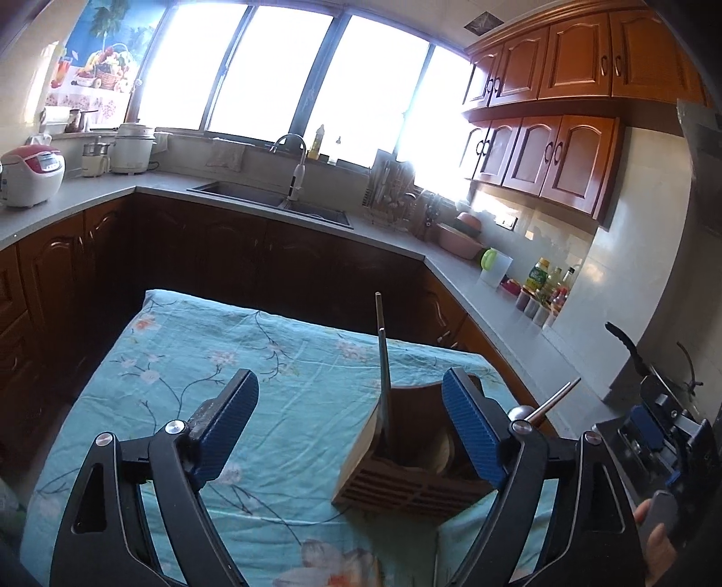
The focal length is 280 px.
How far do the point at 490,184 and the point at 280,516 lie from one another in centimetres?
154.8

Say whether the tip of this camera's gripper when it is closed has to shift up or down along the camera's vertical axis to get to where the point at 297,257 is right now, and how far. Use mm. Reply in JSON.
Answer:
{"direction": "up", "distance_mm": 204}

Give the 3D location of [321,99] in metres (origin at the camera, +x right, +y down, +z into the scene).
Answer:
(-0.165, -1.282, 1.478)

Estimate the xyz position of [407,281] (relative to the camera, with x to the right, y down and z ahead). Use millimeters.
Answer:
(281, -72, 1288)

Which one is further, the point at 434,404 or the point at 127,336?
the point at 127,336

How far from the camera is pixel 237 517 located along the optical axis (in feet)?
0.646

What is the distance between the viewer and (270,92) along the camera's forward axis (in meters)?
1.422

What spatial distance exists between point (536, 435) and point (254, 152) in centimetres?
173.1

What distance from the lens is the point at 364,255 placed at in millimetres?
1221

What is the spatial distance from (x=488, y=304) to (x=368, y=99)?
1503mm

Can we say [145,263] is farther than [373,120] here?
No

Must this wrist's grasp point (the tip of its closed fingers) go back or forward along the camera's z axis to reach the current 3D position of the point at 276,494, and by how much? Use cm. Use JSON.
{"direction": "forward", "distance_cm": 10.7}

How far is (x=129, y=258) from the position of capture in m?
1.071

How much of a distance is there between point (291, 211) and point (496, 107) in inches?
47.14

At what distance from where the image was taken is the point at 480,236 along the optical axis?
1.684 m

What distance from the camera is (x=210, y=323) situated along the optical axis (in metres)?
0.448

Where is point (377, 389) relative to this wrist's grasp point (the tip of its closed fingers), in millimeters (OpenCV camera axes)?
(50, 120, 314)

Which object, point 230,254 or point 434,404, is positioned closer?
point 434,404

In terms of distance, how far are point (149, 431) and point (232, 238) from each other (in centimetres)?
101.6

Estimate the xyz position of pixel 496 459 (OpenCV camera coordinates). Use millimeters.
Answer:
(44, 48, 63)

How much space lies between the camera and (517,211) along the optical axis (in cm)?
136.0

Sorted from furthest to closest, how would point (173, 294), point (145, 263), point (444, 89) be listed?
point (444, 89)
point (145, 263)
point (173, 294)

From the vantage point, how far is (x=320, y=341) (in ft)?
1.668

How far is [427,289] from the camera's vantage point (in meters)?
1.147

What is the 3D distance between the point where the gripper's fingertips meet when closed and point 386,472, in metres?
0.141

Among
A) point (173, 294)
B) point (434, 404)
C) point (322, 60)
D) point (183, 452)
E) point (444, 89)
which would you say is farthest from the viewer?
point (444, 89)

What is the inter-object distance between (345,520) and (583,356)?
853 millimetres
